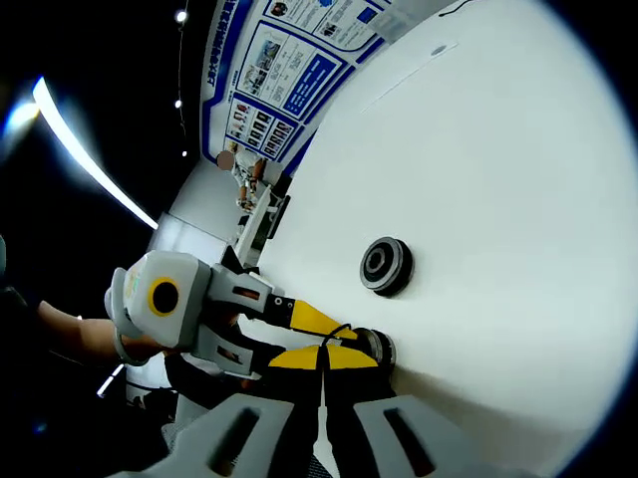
Need to know the nearer one: the spot at (246,289) or the spot at (264,96).
The spot at (246,289).
distance camera the spot at (426,81)
Roughly is fine.
222 mm.
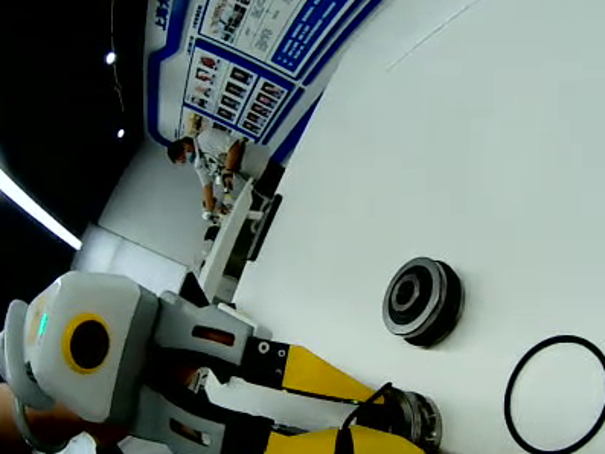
Need to know the nearer one: the spot at (499,37) or the spot at (294,44).
The spot at (499,37).
distance camera the spot at (407,86)
Roughly is fine.
345 mm.
